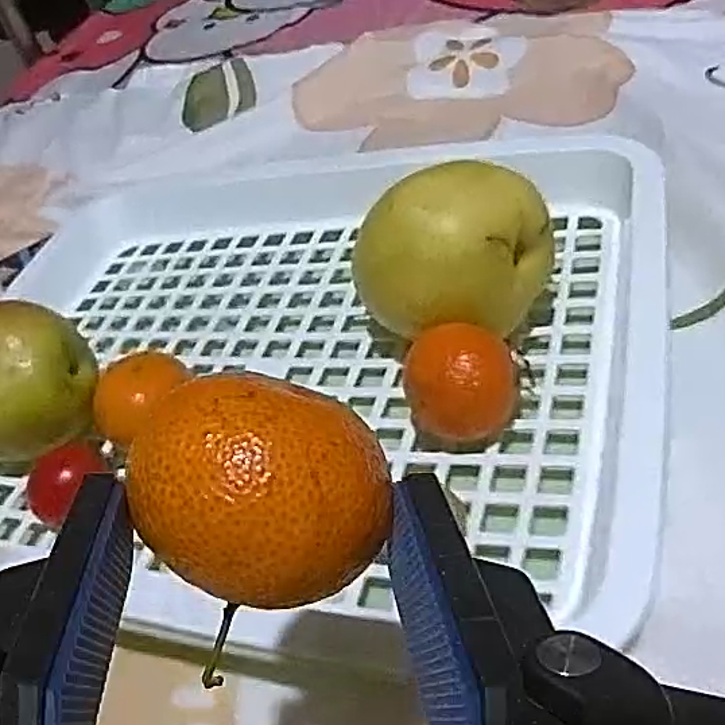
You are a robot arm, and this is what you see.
In image terms, the vertical direction the tray at pixel (223, 274) must move to reach the orange at pixel (259, 487) is down.
For horizontal centring in the image, the tray at pixel (223, 274) has to move to the right.
the orange at pixel (259, 487) is the destination; in depth from the camera, the tray at pixel (223, 274) goes closer
